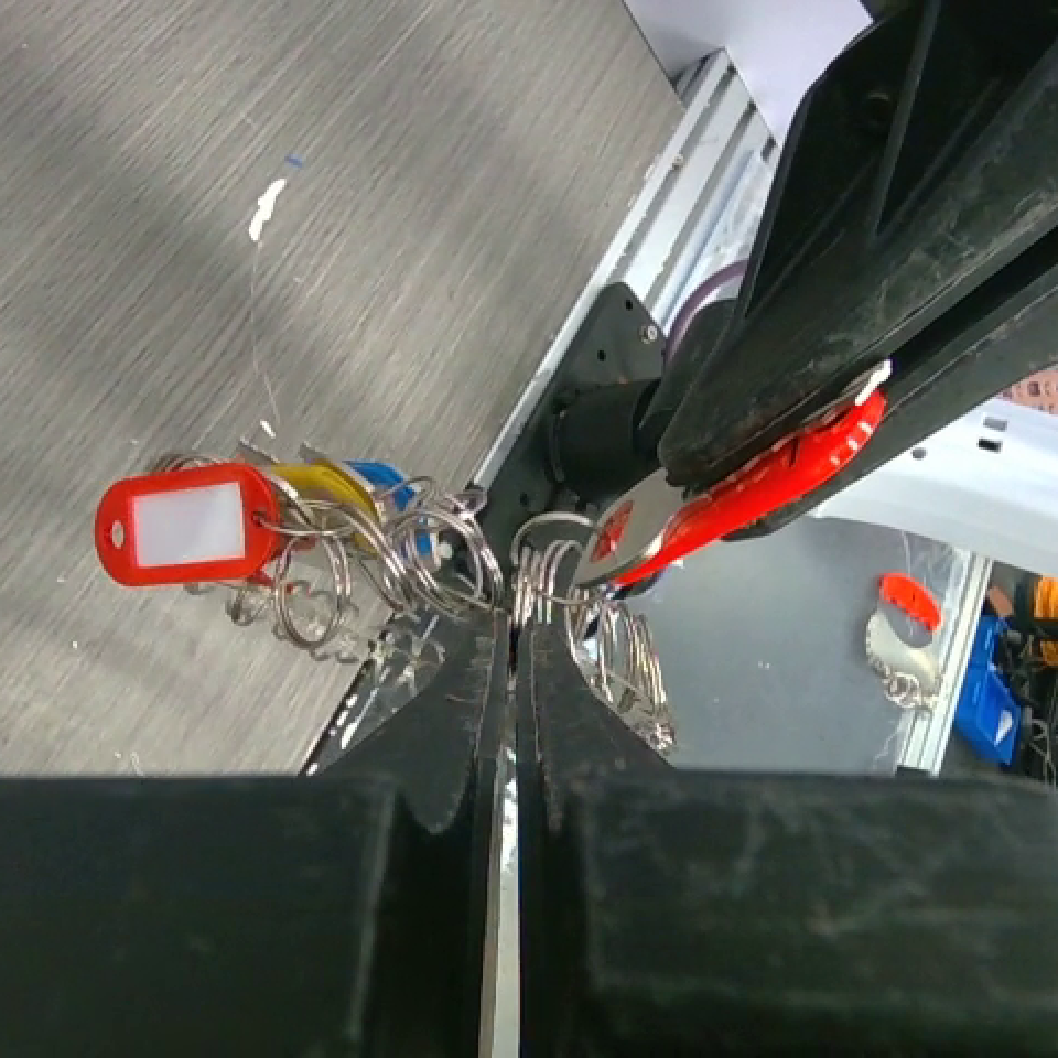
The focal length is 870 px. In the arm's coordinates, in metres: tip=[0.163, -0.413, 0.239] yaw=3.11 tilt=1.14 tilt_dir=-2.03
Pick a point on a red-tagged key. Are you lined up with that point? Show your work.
Red-tagged key: at (177, 527)
Going straight down, the gripper lands at: (102, 614)
Offset right in the image ≈ -0.037 m, after correcting for the viewing angle (in raw pixels, the point is right of the landing spot)
Offset up in the image ≈ 0.019 m
Image right, in the arm's axes = (cos(yaw), sin(yaw)) = (cos(3.11), sin(3.11)) = (-1.000, 0.032)
Image up, in the arm's axes = (-sin(yaw), cos(yaw)) = (-0.032, -1.000)
Move = offset right × image right + offset up × image up = -0.037 × (-1.000, 0.032) + 0.019 × (-0.032, -1.000) = (0.036, -0.020) m
New position = tip + move = (0.163, -0.413) + (0.036, -0.020) = (0.199, -0.433) m
Length of the move = √(0.036² + (-0.020)²) = 0.041 m
Lined up (within 0.02 m)? 0.041 ≥ 0.02, so no
